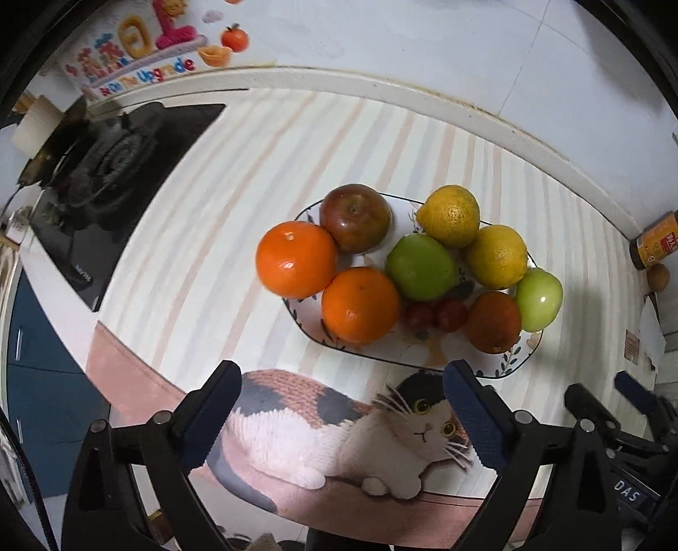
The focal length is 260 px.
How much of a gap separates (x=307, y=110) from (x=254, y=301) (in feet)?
0.983

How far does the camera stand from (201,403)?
3.08 inches

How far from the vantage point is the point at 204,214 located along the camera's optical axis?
0.282 m

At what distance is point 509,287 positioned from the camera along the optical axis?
0.686 ft

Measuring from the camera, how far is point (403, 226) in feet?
0.847

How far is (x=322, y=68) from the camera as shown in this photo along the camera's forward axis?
1.014 ft

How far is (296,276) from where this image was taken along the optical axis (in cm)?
18.6

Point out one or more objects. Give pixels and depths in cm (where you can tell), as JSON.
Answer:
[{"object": "patterned plate", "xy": [487, 365], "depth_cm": 20.9}, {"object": "gas stove", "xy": [106, 161]}, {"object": "red apple", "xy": [355, 217], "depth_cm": 20.3}]

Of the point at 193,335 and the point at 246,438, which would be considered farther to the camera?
the point at 193,335

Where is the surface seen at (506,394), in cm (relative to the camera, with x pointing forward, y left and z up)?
(21.9, -17.6, -11.3)

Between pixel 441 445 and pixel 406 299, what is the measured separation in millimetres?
151

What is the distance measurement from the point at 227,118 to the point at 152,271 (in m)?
0.274

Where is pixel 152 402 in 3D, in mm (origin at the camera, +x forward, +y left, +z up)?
(219, 216, -132)

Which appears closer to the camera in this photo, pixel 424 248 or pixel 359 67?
pixel 424 248

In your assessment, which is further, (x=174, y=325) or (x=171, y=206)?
(x=171, y=206)

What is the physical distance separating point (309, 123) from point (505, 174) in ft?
0.968

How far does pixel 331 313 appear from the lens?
0.196 meters

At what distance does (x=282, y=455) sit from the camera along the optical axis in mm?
209
